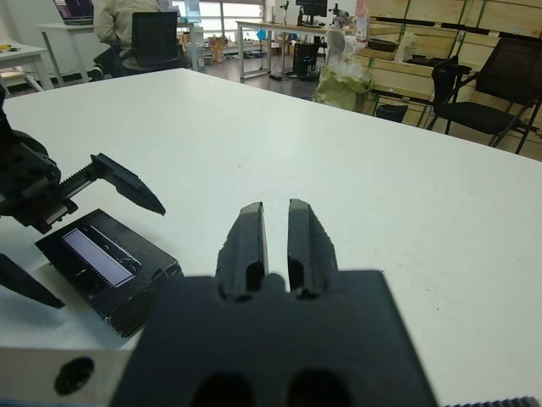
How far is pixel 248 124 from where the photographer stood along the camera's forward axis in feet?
1.69

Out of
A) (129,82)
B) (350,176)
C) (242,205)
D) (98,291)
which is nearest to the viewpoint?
(98,291)

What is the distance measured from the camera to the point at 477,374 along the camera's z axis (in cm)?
16.4

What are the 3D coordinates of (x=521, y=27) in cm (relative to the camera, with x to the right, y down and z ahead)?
(166.6, -131.1, 162.7)

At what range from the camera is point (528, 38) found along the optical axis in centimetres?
162.0

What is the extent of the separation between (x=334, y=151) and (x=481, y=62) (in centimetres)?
231.3

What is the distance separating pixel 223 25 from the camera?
421.5 cm

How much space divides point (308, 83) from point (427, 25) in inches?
73.80

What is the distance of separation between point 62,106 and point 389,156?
2.261 ft

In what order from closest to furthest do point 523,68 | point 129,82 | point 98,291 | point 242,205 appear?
point 98,291, point 242,205, point 129,82, point 523,68

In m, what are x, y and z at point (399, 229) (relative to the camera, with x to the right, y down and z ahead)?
(0.132, 0.013, 0.278)

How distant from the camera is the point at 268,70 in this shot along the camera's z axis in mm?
3929

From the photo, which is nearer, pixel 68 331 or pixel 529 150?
pixel 68 331

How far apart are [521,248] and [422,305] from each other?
163mm

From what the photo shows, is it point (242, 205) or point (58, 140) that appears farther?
point (58, 140)

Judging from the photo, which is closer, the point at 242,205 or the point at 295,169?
the point at 242,205

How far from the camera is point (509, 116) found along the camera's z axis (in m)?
1.63

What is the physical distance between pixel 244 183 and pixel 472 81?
2341 mm

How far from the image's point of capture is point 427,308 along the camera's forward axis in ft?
0.67

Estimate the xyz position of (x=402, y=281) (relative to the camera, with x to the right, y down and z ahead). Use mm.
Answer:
(109, 56, 222)

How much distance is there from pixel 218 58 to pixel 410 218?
16.048 ft

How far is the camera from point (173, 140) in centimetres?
42.9

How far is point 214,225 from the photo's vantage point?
0.27 meters
